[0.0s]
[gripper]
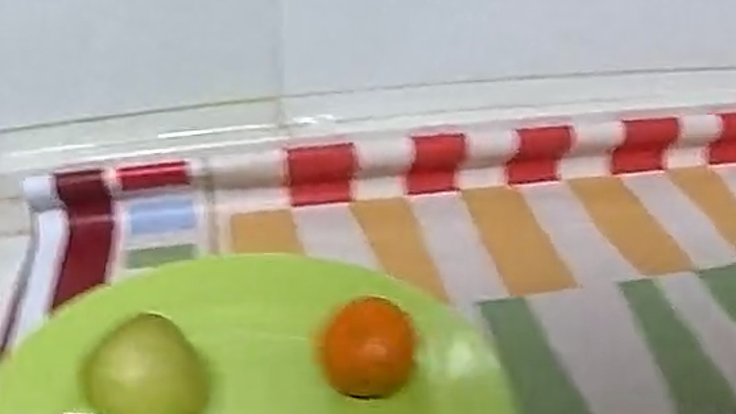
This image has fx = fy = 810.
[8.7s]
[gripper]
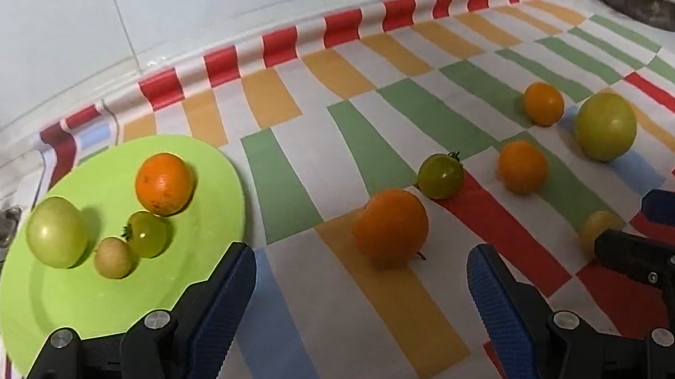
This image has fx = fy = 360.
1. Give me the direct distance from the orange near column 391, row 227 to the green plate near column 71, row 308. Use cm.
21
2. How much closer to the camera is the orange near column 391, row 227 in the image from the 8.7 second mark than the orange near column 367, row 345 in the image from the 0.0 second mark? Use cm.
15
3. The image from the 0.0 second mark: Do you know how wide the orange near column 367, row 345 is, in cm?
4
